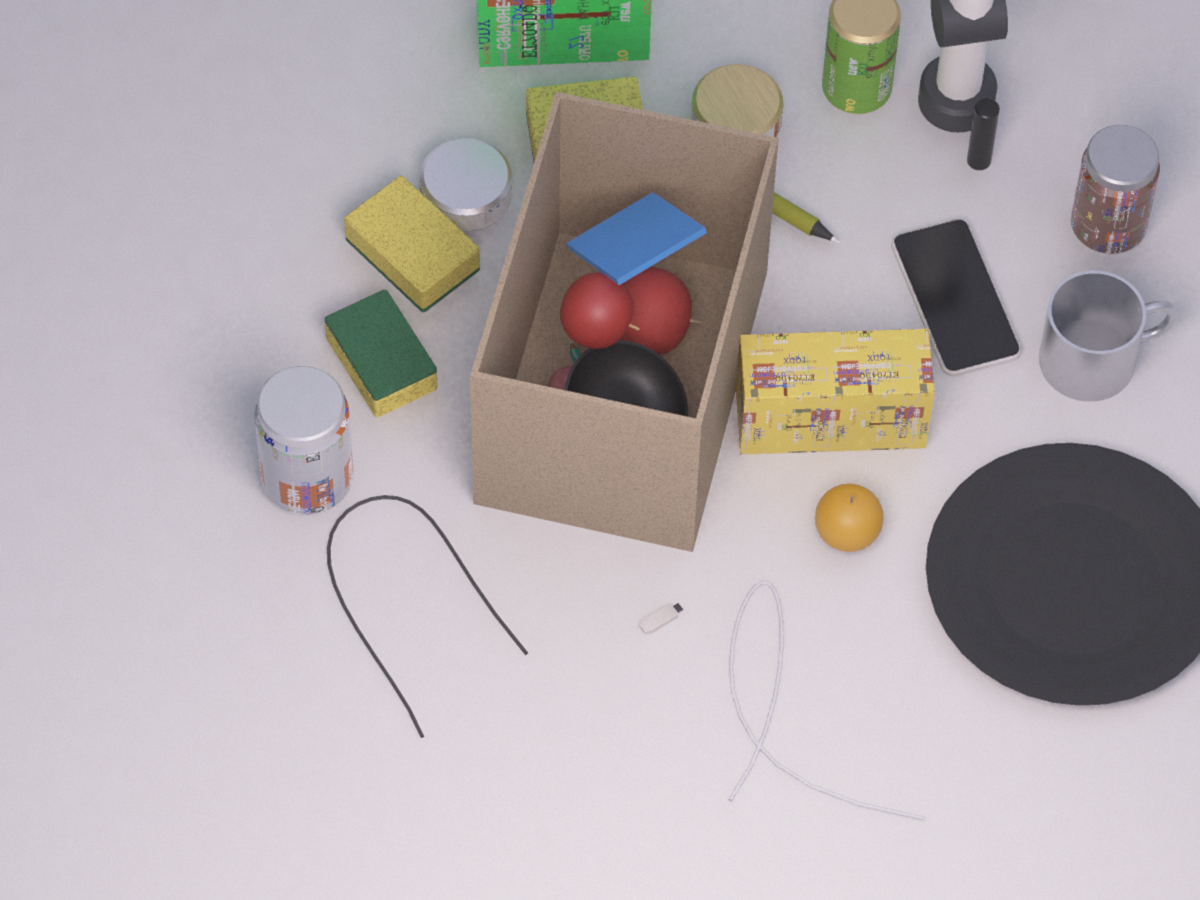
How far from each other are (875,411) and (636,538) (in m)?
0.238

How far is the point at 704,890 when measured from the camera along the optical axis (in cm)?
370.5

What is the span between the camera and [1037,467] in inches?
153.62

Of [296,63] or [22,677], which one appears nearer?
[22,677]

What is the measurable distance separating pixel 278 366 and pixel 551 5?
0.424 m

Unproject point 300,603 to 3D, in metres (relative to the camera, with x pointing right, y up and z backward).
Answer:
(-0.262, -0.134, -3.838)

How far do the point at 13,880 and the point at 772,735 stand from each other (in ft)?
2.160

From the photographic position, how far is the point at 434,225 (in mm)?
3993

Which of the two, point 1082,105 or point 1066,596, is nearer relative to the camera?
point 1066,596

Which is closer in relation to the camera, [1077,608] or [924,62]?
[1077,608]

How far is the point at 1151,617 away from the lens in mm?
3837

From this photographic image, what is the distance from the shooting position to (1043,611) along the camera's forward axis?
383.9 cm

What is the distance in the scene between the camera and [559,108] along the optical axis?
3852 millimetres

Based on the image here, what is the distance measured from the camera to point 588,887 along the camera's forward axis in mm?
3705

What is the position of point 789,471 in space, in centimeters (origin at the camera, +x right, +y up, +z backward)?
(16.9, -1.9, -391.1)

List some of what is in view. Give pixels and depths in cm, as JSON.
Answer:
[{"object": "plug", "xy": [660, 618], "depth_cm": 382.6}, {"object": "can", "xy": [468, 182], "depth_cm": 402.0}]

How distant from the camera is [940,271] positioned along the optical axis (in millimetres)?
4010

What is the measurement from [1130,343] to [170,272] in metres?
0.873
